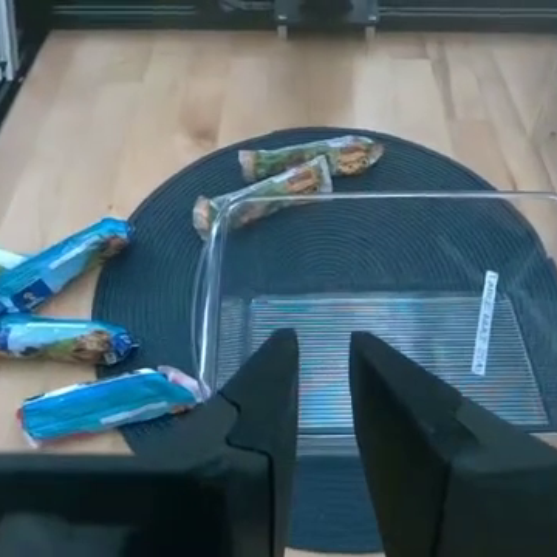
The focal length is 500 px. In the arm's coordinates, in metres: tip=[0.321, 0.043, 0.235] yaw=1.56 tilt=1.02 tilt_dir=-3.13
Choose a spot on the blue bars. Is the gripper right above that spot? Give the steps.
Blue bars: at (61, 265)
Spot straight below the gripper: (304, 553)
Offset right in the image ≈ -0.186 m
Offset up in the image ≈ 0.193 m
Image right, in the arm's axes = (cos(yaw), sin(yaw)) = (cos(1.56), sin(1.56)) = (0.011, 1.000)
Image up, in the arm's axes = (-sin(yaw), cos(yaw)) = (-1.000, 0.011)
Move = offset right × image right + offset up × image up = -0.186 × (0.011, 1.000) + 0.193 × (-1.000, 0.011) = (-0.195, -0.184) m
Target = tip + move = (0.321, 0.043) + (-0.195, -0.184) = (0.126, -0.141) m
Length of the move = √((-0.195)² + (-0.184)²) = 0.268 m
Lined up (within 0.02 m)? 0.268 ≥ 0.02, so no
